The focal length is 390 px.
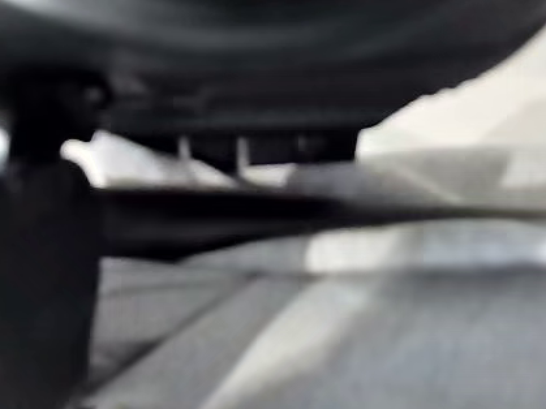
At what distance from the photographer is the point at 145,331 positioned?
0.328 feet

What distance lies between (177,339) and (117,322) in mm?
16

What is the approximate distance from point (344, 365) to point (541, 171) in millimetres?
80

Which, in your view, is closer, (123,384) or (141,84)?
(141,84)

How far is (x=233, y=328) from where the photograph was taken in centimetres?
10.1

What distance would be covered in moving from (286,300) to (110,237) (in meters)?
0.05

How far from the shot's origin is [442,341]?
0.10m

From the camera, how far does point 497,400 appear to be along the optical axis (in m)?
0.10

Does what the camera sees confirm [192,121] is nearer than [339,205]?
Yes

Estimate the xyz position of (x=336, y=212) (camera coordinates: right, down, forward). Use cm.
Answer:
(1.6, 0.2, 10.2)

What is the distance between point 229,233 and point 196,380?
0.129ft

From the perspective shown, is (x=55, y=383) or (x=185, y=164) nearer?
(x=55, y=383)

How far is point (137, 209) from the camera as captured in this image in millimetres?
96

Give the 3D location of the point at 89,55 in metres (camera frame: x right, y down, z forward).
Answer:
(-0.025, -0.021, 0.055)

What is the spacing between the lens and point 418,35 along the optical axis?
0.06 metres

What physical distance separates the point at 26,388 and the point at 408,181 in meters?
0.10

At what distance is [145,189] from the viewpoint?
10.2 cm

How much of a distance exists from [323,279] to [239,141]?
0.145 feet

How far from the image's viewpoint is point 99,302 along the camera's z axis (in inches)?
3.92

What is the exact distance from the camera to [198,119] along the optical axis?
0.244 feet

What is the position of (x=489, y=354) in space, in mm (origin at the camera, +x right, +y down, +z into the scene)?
(56, 39, 102)
